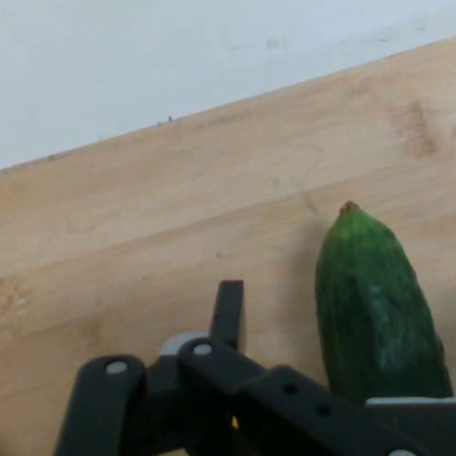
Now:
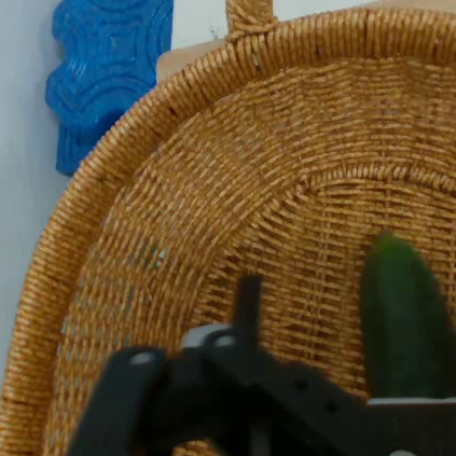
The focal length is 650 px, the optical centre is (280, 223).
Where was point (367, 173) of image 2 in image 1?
out of view
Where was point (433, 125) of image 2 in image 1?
out of view
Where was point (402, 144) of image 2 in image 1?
out of view
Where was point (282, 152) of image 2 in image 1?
out of view
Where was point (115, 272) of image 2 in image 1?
out of view
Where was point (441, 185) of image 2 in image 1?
out of view
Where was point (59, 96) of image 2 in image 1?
out of view
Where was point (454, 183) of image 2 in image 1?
out of view
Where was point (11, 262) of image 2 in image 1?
out of view
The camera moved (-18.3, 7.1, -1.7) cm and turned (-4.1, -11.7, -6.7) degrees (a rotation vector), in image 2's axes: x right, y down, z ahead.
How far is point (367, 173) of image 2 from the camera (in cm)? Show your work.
Same point in image 1: out of view, so can't triangulate
Depth ≈ 30.1 cm
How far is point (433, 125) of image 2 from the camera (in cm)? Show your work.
Same point in image 1: out of view, so can't triangulate
Depth ≈ 28.6 cm
